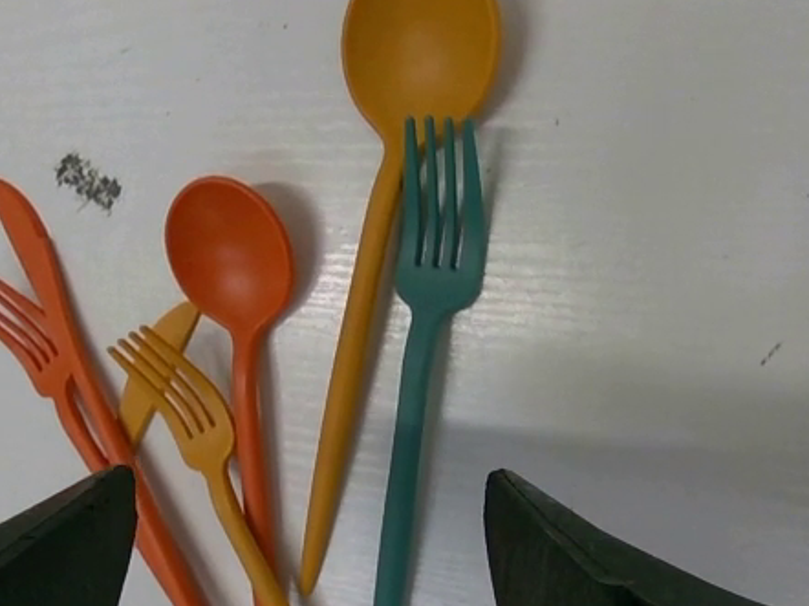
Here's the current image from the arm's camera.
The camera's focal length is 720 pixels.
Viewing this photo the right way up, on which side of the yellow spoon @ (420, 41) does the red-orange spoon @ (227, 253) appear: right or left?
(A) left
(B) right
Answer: (A) left
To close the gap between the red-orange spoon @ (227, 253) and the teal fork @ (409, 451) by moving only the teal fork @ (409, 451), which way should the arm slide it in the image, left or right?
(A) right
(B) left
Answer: (B) left
